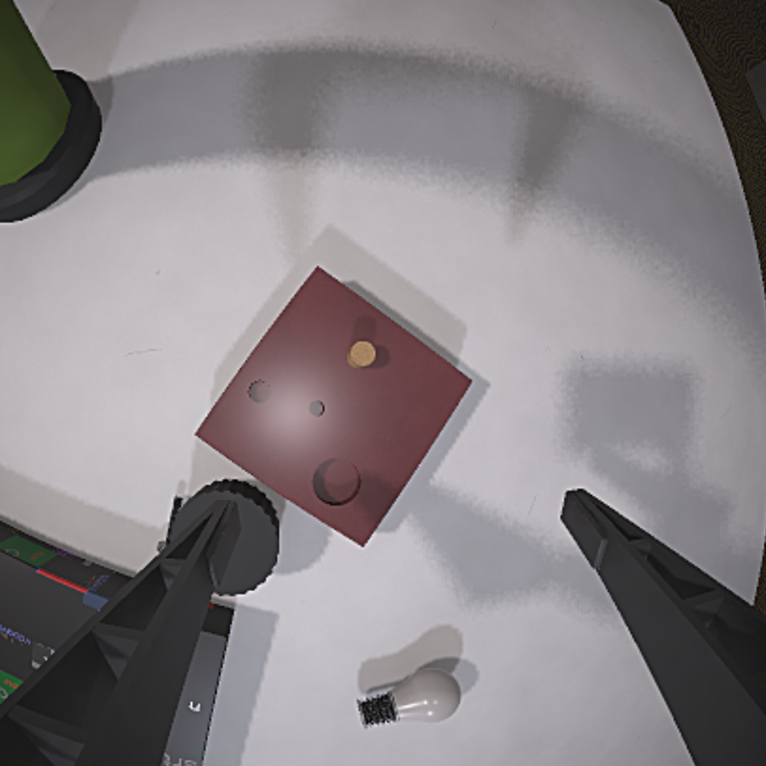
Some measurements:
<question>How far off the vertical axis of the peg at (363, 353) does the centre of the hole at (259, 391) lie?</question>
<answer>40 millimeters</answer>
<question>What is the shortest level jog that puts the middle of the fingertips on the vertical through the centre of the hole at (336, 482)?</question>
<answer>9 millimeters</answer>
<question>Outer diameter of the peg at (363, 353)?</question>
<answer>9 millimeters</answer>
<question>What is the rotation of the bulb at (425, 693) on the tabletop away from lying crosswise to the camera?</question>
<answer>10°</answer>
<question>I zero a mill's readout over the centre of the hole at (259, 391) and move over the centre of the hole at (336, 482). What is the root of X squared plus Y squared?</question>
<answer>45 millimeters</answer>
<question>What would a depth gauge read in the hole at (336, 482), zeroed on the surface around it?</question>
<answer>7 millimeters</answer>
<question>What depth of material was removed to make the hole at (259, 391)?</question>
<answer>4 millimeters</answer>
